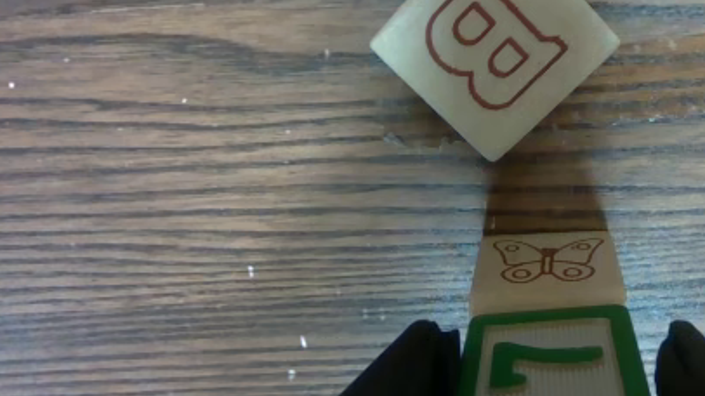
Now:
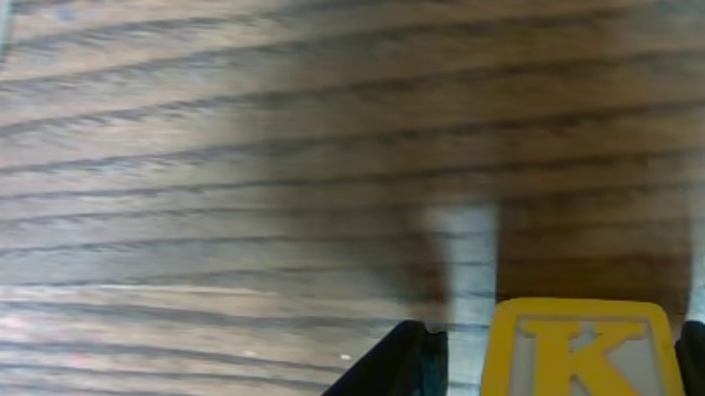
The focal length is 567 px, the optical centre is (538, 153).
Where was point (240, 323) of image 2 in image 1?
out of view
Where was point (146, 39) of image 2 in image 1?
out of view
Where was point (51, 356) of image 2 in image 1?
out of view
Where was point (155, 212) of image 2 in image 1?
out of view
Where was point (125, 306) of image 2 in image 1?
out of view
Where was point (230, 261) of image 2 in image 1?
out of view
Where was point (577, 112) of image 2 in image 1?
out of view
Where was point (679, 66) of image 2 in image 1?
out of view
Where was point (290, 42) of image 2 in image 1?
out of view
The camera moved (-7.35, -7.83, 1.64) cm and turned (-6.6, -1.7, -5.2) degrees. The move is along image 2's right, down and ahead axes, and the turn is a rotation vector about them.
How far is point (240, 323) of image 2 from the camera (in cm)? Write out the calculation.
Same point in image 1: out of view, so can't triangulate
Depth by eye: about 10.5 cm
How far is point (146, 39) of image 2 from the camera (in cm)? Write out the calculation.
Same point in image 1: out of view, so can't triangulate
Depth by eye: about 8.4 cm
